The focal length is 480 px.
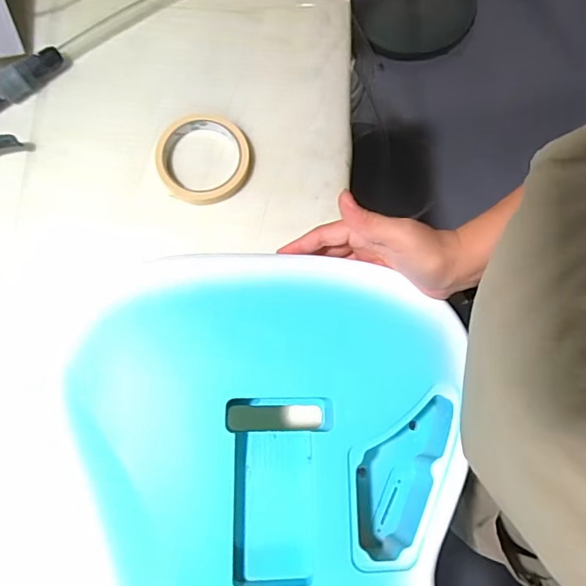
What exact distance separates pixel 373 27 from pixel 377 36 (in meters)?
0.03

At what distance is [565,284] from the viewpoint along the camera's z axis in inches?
7.78

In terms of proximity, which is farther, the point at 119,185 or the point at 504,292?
the point at 119,185

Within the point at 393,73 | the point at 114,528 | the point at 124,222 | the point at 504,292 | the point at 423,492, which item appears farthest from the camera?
the point at 393,73

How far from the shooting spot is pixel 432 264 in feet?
1.10

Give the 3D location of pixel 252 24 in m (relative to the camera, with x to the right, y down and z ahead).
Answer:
(-0.046, -0.305, 0.538)

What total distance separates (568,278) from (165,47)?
494mm

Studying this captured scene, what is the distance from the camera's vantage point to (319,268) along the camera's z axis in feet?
1.24

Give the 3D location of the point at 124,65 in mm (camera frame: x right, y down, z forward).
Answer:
(-183, -248, 516)

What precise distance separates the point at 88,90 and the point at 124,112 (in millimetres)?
46

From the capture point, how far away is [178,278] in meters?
0.35

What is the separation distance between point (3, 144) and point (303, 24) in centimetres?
34.6

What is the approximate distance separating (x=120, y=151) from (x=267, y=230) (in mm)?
182

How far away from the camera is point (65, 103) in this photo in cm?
50.7

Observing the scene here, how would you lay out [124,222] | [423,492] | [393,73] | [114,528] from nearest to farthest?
[114,528] → [423,492] → [124,222] → [393,73]

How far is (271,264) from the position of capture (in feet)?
1.23

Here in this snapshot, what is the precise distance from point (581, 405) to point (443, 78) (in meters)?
1.35

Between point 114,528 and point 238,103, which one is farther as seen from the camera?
point 238,103

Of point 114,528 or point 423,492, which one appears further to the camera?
point 423,492

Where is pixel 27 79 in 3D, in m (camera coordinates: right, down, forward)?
(-0.276, -0.221, 0.493)

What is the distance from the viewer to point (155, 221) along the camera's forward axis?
1.611 ft

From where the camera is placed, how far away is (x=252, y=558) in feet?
1.12

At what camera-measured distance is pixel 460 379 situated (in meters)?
0.37
